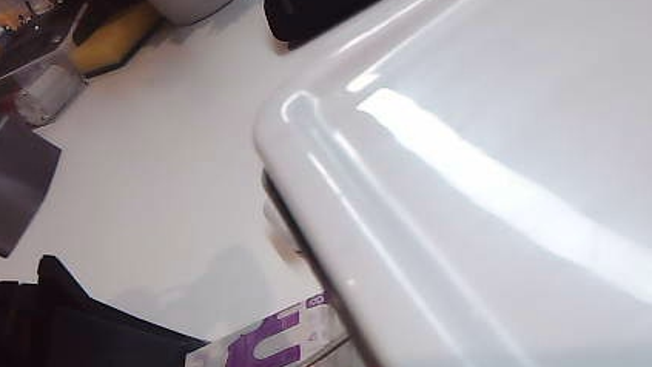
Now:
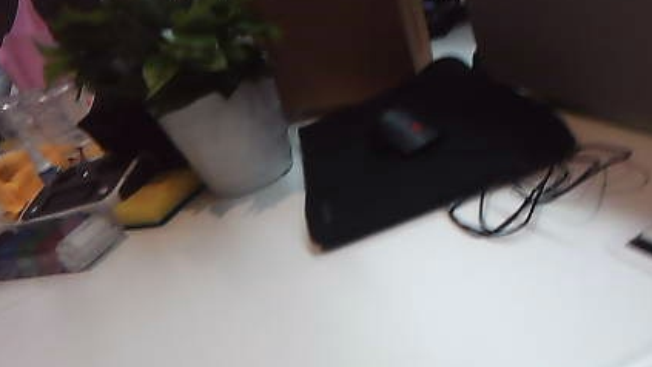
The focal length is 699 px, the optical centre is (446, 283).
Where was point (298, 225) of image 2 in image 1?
[262, 32]
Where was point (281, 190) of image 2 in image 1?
[242, 5]
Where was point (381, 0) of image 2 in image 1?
out of view
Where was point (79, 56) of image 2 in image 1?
out of view
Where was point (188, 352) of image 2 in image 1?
[158, 171]
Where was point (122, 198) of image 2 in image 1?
[77, 43]
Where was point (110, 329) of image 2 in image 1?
[78, 168]
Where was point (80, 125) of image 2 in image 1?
out of view
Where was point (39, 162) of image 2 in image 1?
out of view
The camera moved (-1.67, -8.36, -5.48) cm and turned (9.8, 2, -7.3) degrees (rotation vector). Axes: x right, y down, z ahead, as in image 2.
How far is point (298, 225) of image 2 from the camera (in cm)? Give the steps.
Same point in image 1: (262, 32)
Lens distortion: small
With the camera's turn undone = (262, 32) rotated by (-9.8, -2, 7.3) degrees = (270, 137)
Disparity in y = 137 − 225 = -88 px
Pixels from centre = 137 − 283 = -146 px
Depth = (focal length × move down − pixels from centre × move ahead) / disparity = (699 × (-8.36) − (-146) × (-5.48)) / (-88) = (-5843.64 − 800.08) / (-88) = -6643.72 / (-88) = 75.5 cm
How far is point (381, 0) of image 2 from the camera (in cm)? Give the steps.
Same point in image 1: out of view, so can't triangulate
Depth ≈ 94.1 cm
